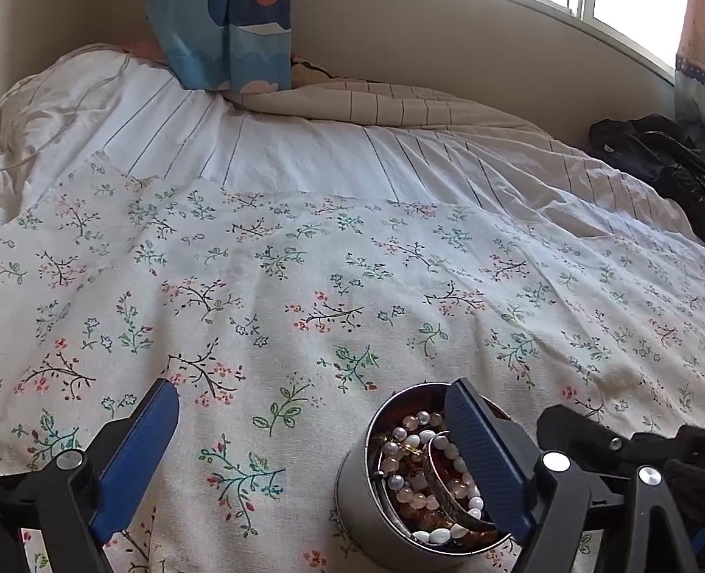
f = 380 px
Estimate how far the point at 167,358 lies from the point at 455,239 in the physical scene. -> 13.4 in
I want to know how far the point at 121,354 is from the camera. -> 8.9 in
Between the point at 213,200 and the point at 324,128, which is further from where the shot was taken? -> the point at 324,128
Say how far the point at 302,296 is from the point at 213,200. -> 8.6 in
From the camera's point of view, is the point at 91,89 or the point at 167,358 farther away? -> the point at 91,89
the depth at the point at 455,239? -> 17.2 in
